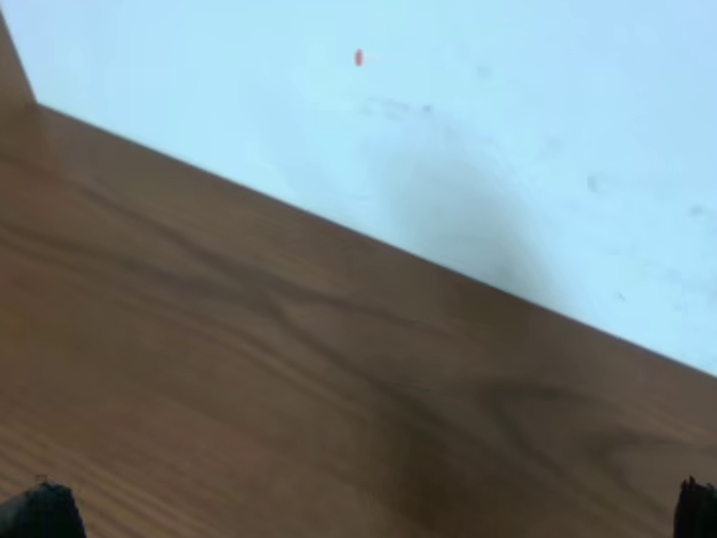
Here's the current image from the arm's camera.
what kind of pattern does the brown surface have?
darker wavy wood grain
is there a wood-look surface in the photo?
yes, there's a brown surface that looks like wood.
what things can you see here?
brown wood-look surface, pale surface with a small red mark, dark gripper tips
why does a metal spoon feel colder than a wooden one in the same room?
metal conducts heat away from your hand faster than wood does.
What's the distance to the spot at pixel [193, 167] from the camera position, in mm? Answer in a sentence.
The camera depth at the spot at pixel [193, 167] is 605 millimetres.
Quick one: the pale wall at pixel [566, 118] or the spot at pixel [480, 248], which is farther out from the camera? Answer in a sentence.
Of the spot at pixel [480, 248] and the pale wall at pixel [566, 118], the one sitting further away is the spot at pixel [480, 248].
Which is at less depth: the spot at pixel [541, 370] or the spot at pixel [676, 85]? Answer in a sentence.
Between the spot at pixel [541, 370] and the spot at pixel [676, 85], the one more in the foreground is the spot at pixel [676, 85].
